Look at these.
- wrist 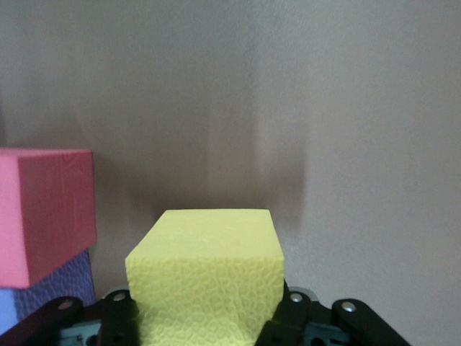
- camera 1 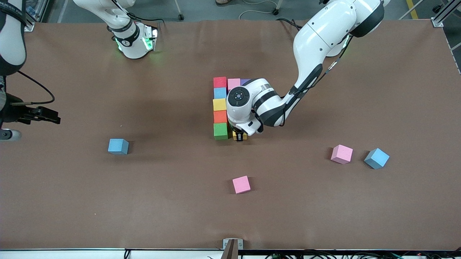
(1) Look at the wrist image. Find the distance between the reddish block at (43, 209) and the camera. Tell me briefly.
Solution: Roughly 0.133 m from the viewpoint.
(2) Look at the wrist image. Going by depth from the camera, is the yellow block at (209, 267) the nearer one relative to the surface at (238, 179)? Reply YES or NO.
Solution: YES
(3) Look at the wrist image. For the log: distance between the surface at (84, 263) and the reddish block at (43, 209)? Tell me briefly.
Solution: The distance is about 0.058 m.
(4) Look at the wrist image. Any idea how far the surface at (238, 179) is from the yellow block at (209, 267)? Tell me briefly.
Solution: Straight line: 0.077 m.
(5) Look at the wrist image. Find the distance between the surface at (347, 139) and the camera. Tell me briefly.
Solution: Depth: 0.167 m.
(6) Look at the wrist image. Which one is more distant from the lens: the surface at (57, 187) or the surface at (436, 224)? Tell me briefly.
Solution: The surface at (436, 224).
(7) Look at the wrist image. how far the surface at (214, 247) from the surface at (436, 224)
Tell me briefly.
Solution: My estimate is 0.148 m.
